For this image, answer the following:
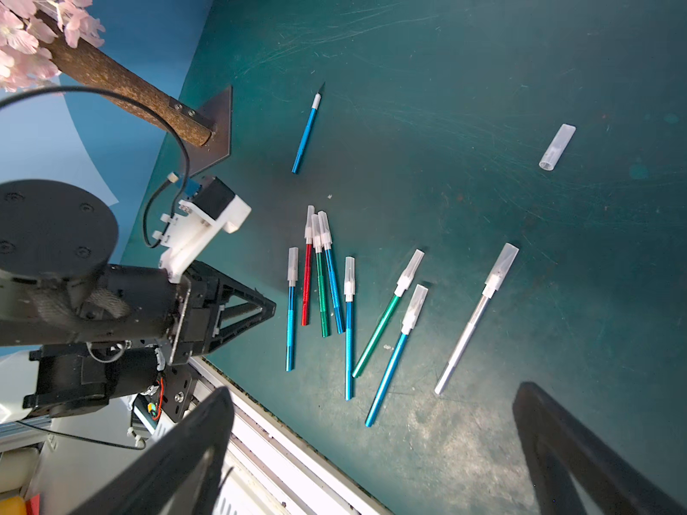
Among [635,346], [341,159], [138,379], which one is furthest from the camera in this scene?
[138,379]

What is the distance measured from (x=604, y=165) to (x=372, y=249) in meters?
0.226

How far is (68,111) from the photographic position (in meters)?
0.574

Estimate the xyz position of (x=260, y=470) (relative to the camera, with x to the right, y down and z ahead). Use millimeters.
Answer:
(-97, 235, 368)

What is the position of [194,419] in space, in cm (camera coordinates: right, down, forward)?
(-4.0, 4.1, 8.5)

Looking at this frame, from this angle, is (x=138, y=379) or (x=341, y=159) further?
(x=138, y=379)

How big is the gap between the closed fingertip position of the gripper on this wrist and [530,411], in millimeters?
50

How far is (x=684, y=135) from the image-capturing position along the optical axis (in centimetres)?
20.0

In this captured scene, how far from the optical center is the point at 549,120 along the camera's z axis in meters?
0.253

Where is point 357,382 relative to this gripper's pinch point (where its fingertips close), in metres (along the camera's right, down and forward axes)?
(0.007, 0.078, 0.221)

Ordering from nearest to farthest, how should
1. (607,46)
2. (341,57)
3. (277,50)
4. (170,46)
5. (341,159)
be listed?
(607,46)
(341,159)
(341,57)
(277,50)
(170,46)

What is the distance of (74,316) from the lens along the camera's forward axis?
21.2 cm

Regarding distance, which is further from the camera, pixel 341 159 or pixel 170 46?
pixel 170 46

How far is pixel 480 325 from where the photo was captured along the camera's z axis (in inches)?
10.25

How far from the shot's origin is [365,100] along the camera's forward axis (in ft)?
1.230

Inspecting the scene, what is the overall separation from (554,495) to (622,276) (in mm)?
213

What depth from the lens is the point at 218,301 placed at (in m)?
0.272

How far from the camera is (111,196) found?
2.119ft

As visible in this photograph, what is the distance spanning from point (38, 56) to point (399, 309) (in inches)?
19.94

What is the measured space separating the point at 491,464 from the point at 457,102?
329mm

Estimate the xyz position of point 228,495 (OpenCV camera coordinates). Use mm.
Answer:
(-139, 271, 383)

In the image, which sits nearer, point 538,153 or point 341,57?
point 538,153

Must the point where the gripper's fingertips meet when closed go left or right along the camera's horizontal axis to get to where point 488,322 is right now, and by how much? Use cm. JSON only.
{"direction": "right", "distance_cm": 12.4}

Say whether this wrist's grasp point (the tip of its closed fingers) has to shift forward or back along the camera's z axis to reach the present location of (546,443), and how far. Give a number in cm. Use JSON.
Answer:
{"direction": "back", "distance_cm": 1.8}

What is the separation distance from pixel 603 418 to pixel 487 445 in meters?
0.088

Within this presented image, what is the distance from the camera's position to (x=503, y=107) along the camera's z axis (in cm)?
27.7

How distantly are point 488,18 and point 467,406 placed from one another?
380mm
